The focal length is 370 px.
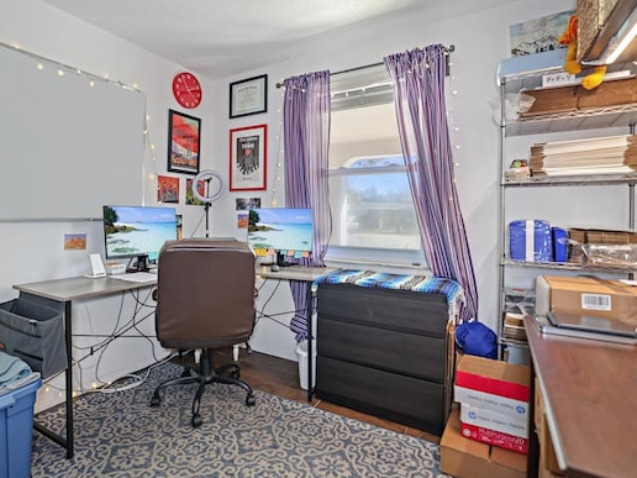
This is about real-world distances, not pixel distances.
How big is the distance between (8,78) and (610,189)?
11.5ft

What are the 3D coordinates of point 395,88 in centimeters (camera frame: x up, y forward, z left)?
(104, 262, -52)

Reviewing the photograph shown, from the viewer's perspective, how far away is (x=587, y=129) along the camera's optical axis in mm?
2257

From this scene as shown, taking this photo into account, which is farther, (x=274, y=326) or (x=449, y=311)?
(x=274, y=326)

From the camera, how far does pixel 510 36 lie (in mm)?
2424

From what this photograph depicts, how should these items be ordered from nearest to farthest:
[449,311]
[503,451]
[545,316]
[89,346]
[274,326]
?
[545,316]
[503,451]
[449,311]
[89,346]
[274,326]

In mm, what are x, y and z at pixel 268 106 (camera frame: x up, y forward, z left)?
(1173, 3292, 452)

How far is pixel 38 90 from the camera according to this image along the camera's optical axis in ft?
7.17

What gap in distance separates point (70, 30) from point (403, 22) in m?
2.25

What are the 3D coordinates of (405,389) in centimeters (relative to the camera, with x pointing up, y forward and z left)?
(-88, 223, -50)

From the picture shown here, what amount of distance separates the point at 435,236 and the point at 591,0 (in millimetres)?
1386

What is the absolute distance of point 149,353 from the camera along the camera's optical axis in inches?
119

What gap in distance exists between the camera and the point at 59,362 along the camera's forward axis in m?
1.83

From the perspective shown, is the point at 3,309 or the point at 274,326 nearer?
the point at 3,309

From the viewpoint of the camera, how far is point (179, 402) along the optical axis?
241 centimetres

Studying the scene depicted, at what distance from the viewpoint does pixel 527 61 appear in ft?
6.89

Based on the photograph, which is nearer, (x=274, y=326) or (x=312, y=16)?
(x=312, y=16)

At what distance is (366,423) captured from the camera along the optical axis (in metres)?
2.26

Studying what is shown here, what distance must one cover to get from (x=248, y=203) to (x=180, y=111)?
1001 mm

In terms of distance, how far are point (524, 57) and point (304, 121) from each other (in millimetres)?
1500

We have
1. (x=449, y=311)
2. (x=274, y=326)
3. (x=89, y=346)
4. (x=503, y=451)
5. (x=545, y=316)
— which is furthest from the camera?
(x=274, y=326)

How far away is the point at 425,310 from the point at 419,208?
2.44 ft

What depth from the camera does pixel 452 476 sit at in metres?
1.83
